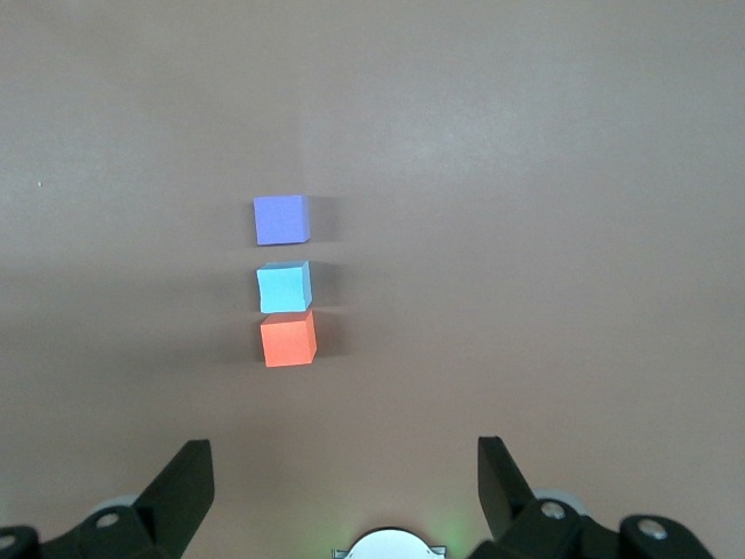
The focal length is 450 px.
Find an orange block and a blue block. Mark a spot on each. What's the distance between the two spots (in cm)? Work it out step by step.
Orange block: pixel (288, 332), depth ~ 60.5 cm
Blue block: pixel (283, 221), depth ~ 58.1 cm
Difference in the image plane ~ 14.5 cm
Depth difference = 60.5 - 58.1 = 2.4 cm
Total distance = sqrt(difference in the image plane**2 + depth difference**2) = sqrt(14.5**2 + 2.4**2) = 14.7 cm
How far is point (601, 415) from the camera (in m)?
0.69
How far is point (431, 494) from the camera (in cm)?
72.1
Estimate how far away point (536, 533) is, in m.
0.10
